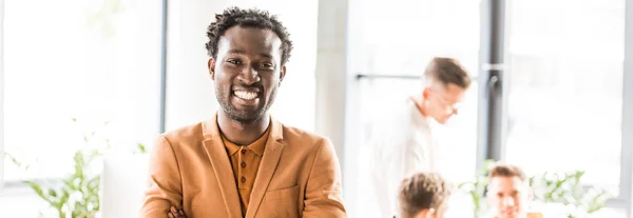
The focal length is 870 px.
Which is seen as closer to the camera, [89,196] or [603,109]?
[603,109]

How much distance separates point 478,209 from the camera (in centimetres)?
304

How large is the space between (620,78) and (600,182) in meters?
0.37

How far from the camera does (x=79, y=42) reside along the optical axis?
3861mm

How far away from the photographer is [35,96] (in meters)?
3.67

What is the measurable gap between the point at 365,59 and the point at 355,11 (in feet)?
0.67

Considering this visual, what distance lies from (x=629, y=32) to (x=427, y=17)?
2.58ft

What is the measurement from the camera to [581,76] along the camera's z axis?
3.09 meters

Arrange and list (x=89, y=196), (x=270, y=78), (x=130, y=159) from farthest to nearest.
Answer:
1. (x=89, y=196)
2. (x=130, y=159)
3. (x=270, y=78)

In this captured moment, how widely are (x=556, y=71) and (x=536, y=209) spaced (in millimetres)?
530

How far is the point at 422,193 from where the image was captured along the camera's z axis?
307cm

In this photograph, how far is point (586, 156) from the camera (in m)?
3.08

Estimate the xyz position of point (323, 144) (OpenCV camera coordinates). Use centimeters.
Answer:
(2, 10, 236)

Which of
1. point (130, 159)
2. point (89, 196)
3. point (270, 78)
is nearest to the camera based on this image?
point (270, 78)

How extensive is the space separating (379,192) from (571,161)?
70 centimetres

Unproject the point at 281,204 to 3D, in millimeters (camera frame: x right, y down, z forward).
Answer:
(-93, 251, 2281)

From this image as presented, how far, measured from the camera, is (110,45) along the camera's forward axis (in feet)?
13.2

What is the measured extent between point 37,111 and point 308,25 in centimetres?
120

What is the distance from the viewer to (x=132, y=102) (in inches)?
164

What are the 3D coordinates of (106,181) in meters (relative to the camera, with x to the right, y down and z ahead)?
(-0.72, 0.25, 2.97)

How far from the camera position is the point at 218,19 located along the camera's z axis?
7.72 ft

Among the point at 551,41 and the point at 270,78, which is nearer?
the point at 270,78

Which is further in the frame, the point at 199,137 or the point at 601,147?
the point at 601,147
